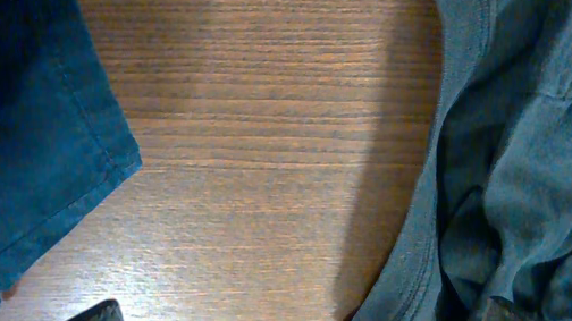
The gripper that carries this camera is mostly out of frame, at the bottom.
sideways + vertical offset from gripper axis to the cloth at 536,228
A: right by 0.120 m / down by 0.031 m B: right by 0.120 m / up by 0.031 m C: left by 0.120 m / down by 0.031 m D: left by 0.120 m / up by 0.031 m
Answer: A
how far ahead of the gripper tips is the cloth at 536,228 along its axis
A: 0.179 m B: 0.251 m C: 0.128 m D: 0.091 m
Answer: D
